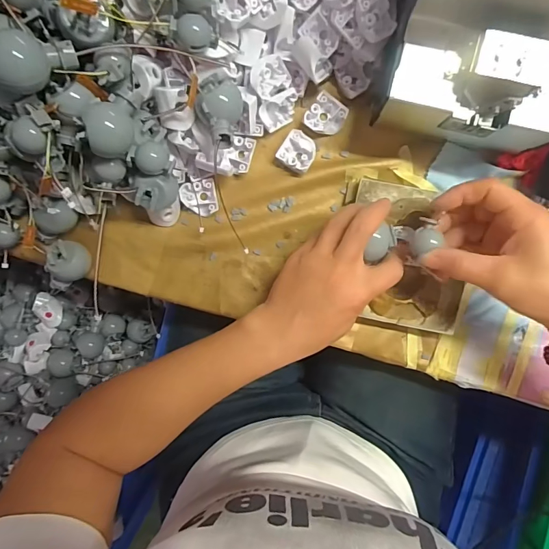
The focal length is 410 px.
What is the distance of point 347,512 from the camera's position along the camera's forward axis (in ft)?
0.866

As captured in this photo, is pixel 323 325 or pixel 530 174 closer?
pixel 323 325

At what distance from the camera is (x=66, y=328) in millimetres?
561

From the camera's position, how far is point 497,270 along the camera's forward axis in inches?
10.48

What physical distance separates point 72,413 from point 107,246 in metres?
0.154

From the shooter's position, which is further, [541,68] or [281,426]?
[281,426]

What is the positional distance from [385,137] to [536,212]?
0.477 ft

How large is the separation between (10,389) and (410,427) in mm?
519

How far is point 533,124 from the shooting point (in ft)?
0.937

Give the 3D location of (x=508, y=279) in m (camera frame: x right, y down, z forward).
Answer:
(0.151, 0.003, 0.263)

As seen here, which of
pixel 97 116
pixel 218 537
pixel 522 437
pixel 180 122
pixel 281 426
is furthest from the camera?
pixel 522 437

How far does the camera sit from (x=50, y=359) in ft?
1.782

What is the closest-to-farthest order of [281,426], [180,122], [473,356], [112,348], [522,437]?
[180,122] < [473,356] < [281,426] < [112,348] < [522,437]

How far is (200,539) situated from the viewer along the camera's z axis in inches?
9.53

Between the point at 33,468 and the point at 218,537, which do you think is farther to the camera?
the point at 33,468

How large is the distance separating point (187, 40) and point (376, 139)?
0.175 metres

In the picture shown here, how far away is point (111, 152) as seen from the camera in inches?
11.69

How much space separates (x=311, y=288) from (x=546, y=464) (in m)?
0.628

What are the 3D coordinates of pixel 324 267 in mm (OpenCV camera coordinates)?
(36, -5, 292)

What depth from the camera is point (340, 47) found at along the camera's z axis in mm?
336

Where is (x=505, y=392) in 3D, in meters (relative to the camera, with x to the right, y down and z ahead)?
(0.210, 0.107, 0.371)

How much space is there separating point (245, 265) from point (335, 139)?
0.458 ft

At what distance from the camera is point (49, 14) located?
295 mm
